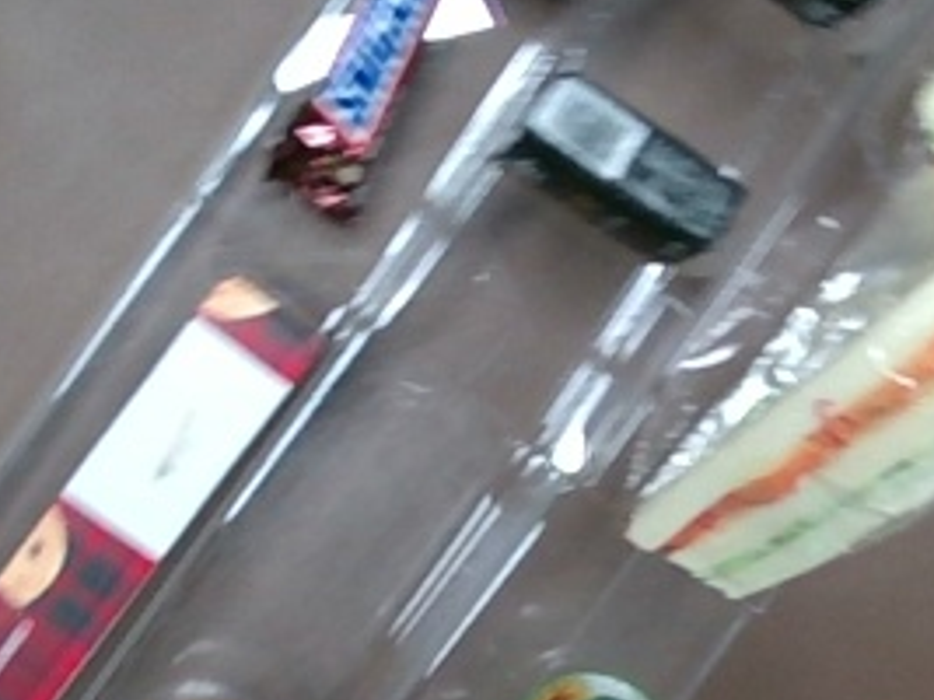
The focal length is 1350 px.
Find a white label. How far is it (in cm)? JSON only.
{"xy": [197, 411], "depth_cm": 44.7}
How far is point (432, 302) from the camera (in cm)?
55.6
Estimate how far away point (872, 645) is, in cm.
61.0
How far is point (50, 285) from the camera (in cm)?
54.2
